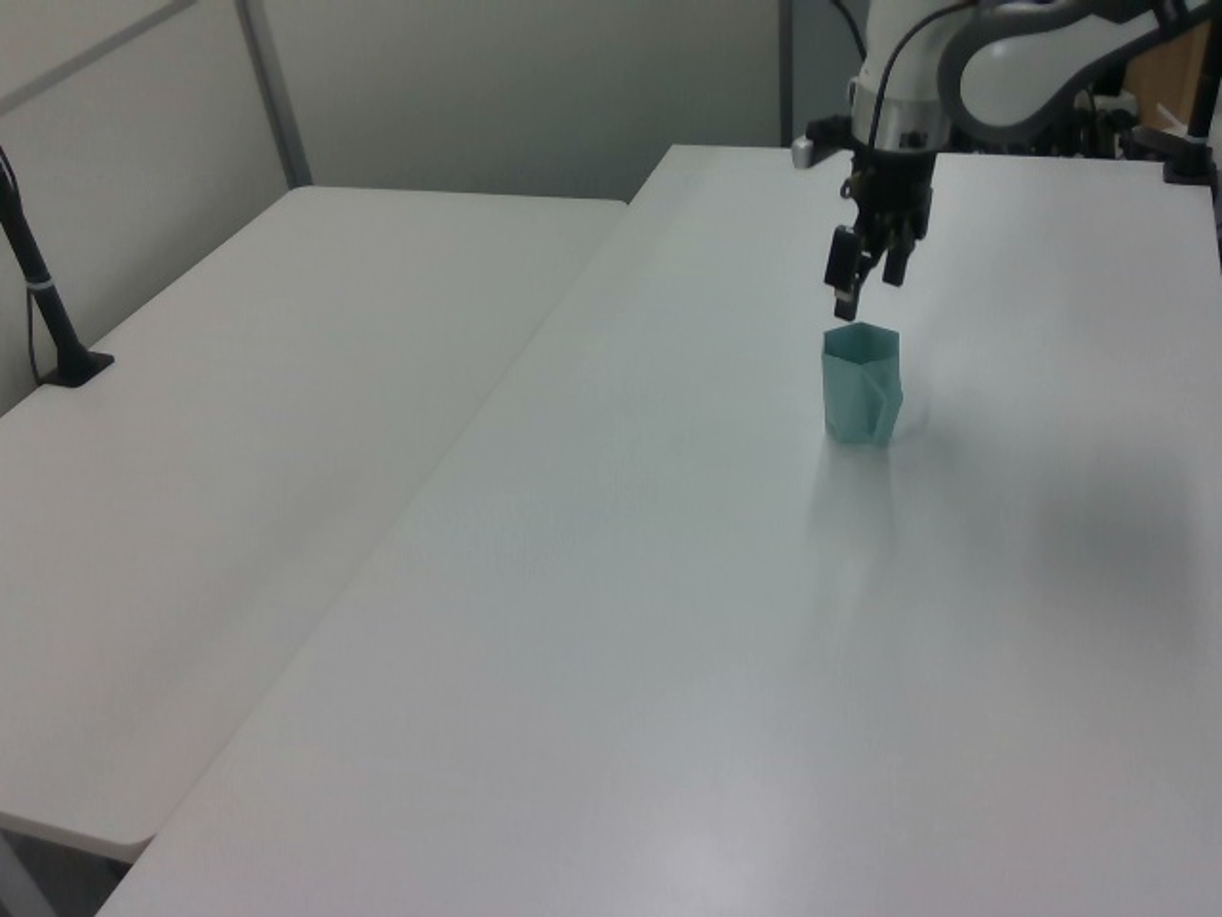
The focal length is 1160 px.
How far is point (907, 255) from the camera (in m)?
1.179
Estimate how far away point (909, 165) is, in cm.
105.4
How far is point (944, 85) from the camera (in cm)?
92.6
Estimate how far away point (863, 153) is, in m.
1.072
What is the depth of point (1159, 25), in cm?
84.6
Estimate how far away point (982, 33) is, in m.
0.890
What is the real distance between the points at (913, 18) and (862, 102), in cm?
9.1
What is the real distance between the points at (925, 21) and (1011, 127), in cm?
13.0
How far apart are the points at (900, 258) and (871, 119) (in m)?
0.190
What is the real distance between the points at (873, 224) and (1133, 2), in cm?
30.2
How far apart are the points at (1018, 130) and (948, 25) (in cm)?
12.5
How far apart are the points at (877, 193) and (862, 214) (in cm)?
2.7
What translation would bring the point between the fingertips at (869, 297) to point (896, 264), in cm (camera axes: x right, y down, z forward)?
3.0, -3.5, 1.3
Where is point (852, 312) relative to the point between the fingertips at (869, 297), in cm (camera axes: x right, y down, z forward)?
-2.6, 2.0, -3.9
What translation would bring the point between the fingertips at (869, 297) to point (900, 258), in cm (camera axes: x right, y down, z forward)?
3.3, -4.0, 0.6
